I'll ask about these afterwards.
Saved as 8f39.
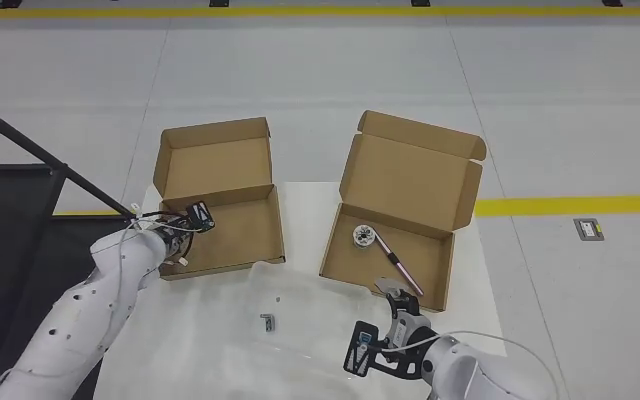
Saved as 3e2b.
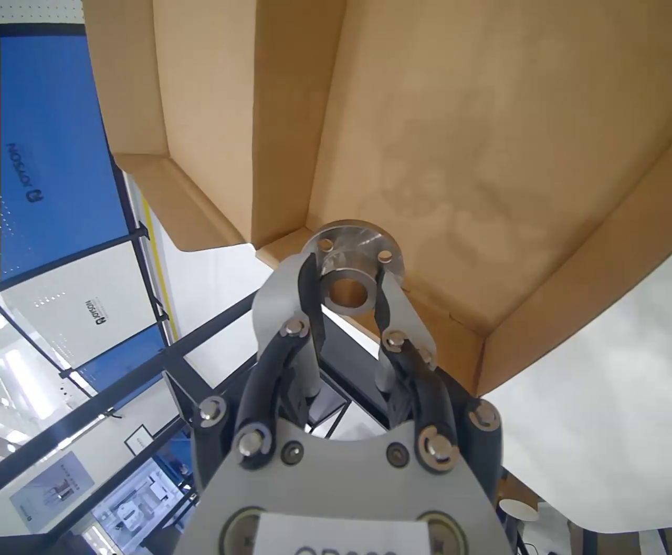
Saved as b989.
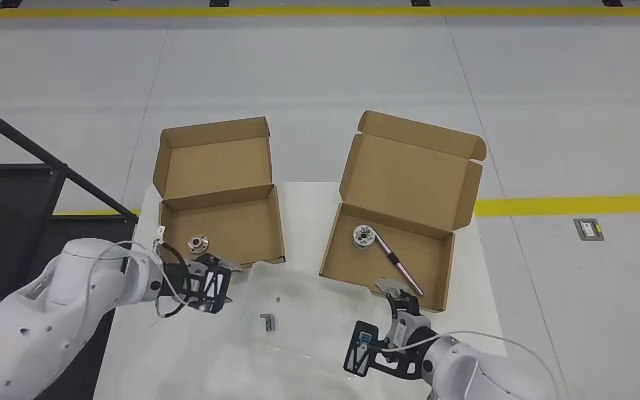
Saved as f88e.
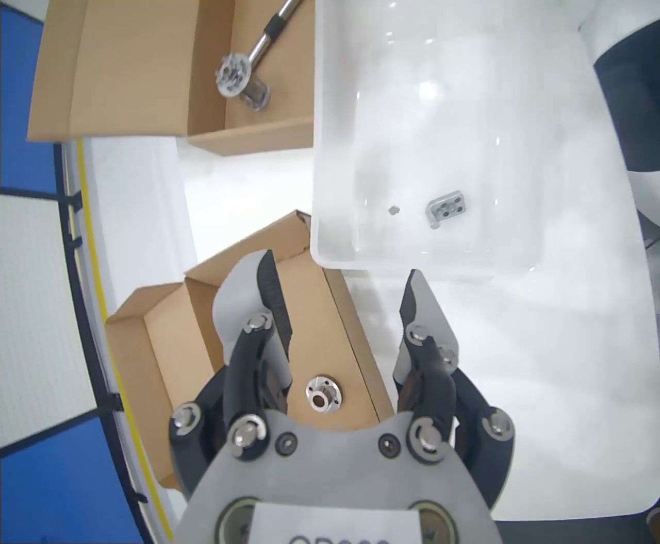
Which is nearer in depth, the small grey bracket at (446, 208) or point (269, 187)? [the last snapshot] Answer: The small grey bracket at (446, 208).
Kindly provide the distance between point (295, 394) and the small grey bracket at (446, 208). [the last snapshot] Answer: About 33.1 cm.
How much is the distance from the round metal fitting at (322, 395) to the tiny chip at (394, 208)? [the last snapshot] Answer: About 26.2 cm.
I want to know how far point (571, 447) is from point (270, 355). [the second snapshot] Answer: About 30.8 cm.
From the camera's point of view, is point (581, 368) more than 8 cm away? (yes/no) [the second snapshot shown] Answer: Yes.
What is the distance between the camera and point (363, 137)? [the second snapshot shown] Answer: About 18.3 cm.
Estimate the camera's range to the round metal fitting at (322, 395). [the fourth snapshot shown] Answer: About 33.3 cm.
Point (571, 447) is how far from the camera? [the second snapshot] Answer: About 21.2 cm.
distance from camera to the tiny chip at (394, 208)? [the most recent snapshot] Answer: About 30.3 cm.
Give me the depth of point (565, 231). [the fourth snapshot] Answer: About 24.3 cm.
